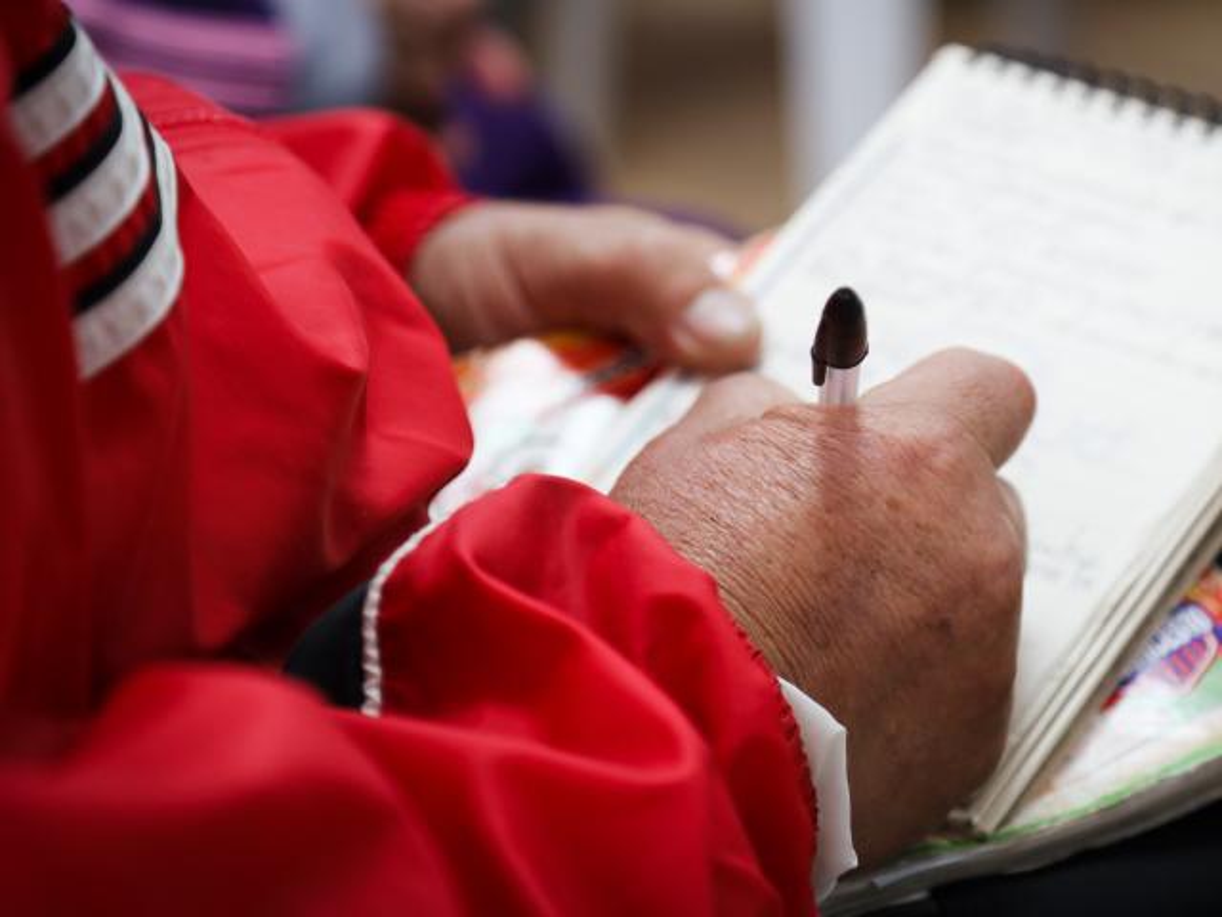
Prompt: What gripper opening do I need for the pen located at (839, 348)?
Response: About 1.2 cm

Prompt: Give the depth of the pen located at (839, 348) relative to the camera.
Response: About 49.8 cm

